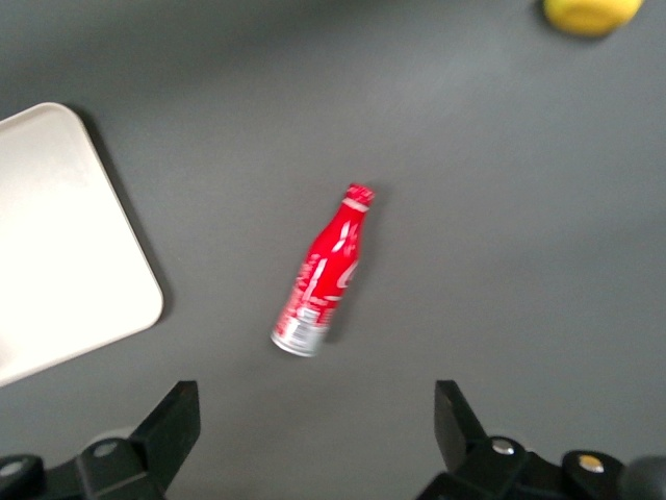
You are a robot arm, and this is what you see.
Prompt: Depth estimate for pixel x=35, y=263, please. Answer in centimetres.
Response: About 45.5 centimetres

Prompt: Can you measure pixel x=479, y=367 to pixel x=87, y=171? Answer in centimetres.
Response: About 49.2 centimetres

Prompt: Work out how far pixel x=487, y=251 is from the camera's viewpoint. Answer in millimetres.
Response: About 442 millimetres

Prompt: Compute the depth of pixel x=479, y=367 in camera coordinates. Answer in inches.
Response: About 18.1 inches

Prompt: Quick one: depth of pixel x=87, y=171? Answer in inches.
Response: About 17.3 inches

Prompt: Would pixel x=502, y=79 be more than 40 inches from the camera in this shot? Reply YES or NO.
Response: NO

